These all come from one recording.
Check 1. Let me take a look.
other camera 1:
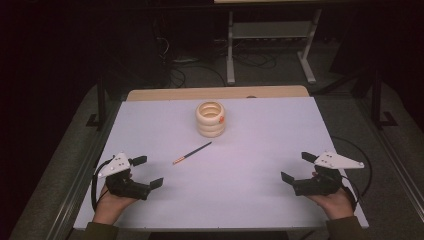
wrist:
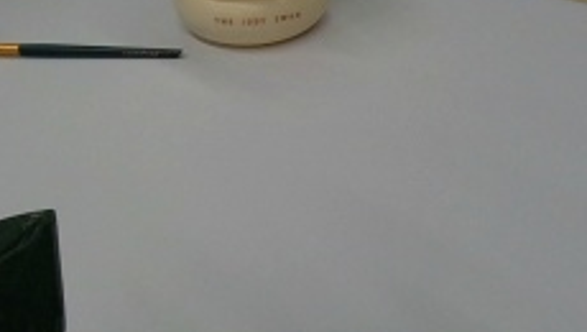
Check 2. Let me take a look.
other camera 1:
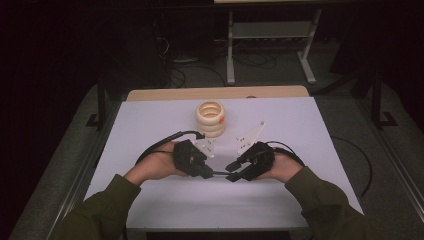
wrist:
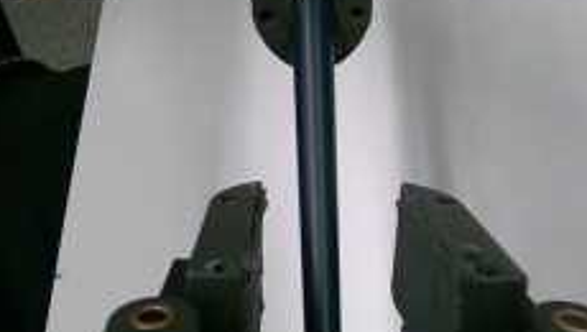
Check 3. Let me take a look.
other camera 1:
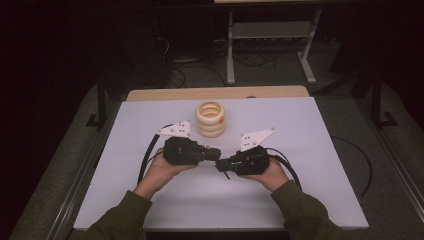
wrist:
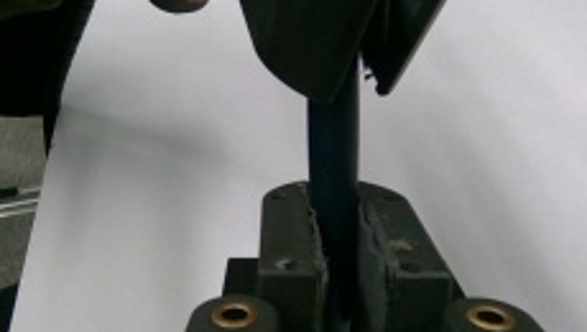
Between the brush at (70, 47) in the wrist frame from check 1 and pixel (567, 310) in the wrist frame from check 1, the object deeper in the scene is the brush at (70, 47) in the wrist frame from check 1.
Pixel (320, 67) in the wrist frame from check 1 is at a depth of 335 millimeters.
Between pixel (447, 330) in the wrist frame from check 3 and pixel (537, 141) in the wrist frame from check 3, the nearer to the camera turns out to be pixel (447, 330) in the wrist frame from check 3.
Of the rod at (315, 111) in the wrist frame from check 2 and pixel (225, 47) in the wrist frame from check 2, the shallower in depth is the rod at (315, 111) in the wrist frame from check 2.
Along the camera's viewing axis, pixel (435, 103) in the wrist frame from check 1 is 302 millimeters out.
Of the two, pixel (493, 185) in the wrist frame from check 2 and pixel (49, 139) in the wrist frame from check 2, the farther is pixel (49, 139) in the wrist frame from check 2.
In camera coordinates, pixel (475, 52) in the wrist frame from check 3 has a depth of 343 millimeters.
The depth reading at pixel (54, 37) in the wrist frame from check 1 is 383 millimeters.
